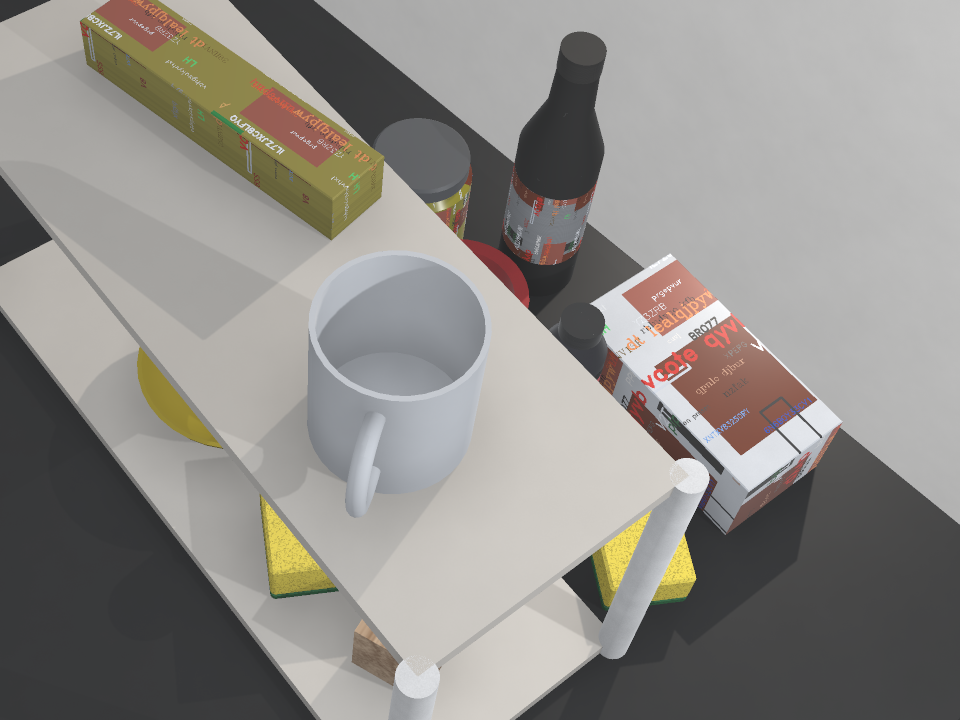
In camera coordinates, the bottle at column 557, row 171 has a depth of 39.6 inches.
Of the two, the surface at column 621, row 525 and the surface at column 760, row 344, the one nearest the camera is the surface at column 621, row 525.
The depth of the mug at column 394, row 351 is 31.5 inches.
From where the picture was taken, the surface at column 773, row 328 is about 58.5 inches away.
The distance between the lens and the box at column 235, row 112 is 33.1 inches.
